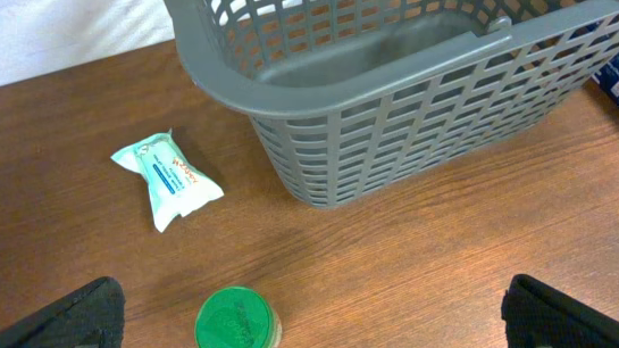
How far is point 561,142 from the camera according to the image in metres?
0.479

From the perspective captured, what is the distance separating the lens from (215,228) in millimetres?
456

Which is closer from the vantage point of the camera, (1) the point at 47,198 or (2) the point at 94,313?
(2) the point at 94,313

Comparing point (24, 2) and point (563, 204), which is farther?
point (24, 2)

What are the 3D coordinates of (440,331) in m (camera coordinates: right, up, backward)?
(0.138, -0.166, -0.386)

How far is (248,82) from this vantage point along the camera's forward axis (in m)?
0.193

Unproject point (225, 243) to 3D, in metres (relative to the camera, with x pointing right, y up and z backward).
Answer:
(-0.099, -0.083, -0.446)

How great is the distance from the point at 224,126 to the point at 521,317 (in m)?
0.489

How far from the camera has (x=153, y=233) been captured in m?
0.457

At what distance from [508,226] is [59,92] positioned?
0.661 meters

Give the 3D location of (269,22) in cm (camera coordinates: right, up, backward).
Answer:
(-5.1, 19.5, -47.1)

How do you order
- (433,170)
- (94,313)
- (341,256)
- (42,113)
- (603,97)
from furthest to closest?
(42,113) > (603,97) > (433,170) > (341,256) > (94,313)

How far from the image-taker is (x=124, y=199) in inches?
18.94

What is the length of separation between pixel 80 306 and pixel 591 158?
574 mm

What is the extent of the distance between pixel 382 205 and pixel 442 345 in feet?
0.543

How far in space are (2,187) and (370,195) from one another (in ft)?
1.583

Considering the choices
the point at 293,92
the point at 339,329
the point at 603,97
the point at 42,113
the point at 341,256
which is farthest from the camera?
the point at 42,113

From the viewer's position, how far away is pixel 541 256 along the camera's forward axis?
0.413 metres

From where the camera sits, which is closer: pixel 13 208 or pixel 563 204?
pixel 563 204

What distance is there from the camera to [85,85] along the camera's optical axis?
57.5 centimetres

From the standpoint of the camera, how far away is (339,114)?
0.738ft

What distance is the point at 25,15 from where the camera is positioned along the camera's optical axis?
511mm

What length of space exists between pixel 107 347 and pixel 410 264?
38.2 centimetres
